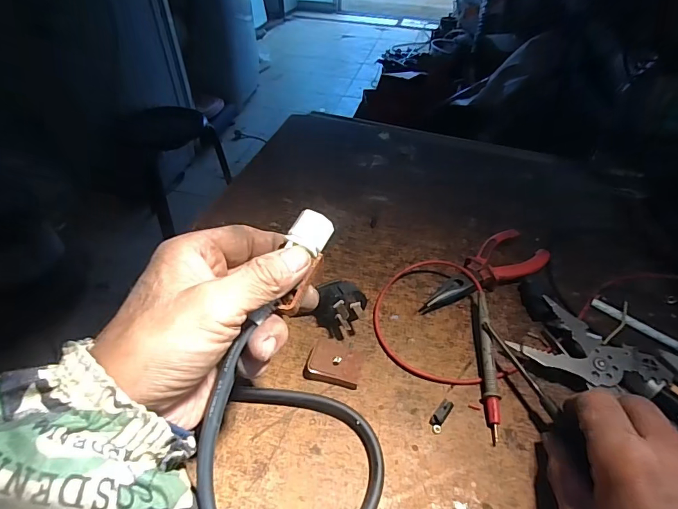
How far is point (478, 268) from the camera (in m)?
0.39
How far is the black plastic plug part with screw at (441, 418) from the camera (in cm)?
29.9
